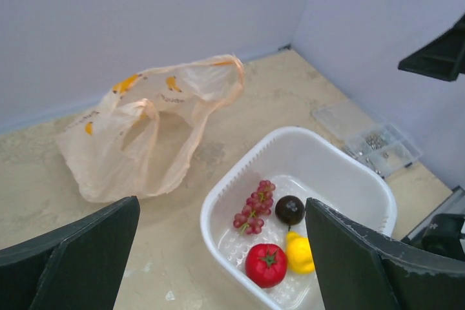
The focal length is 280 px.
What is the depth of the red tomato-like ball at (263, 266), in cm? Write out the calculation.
Real span ≈ 7.8 cm
Edges: (245, 266), (287, 266)
Apparent span = 287 − 245 = 42 px
Distance from the camera = focal length × real span / apparent span = 280 × 7.8 / 42 = 52.0 cm
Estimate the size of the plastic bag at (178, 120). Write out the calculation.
Real span ≈ 34.0 cm
Edges: (71, 171), (242, 90)
Apparent span = √((242 − 71)² + (171 − 90)²) = 189 px
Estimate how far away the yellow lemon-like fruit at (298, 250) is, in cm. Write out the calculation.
Real span ≈ 8.2 cm
Edges: (294, 231), (303, 274)
Apparent span = √((303 − 294)² + (274 − 231)²) = 44 px
Distance from the camera = focal length × real span / apparent span = 280 × 8.2 / 44 = 52.2 cm
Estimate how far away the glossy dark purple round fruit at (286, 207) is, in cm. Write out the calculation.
Real span ≈ 6.4 cm
Edges: (279, 199), (300, 221)
Apparent span = √((300 − 279)² + (221 − 199)²) = 30 px
Distance from the camera = focal length × real span / apparent span = 280 × 6.4 / 30 = 59.7 cm
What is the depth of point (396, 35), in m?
0.753
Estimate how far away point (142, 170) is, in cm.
45.3
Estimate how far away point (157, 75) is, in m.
0.526
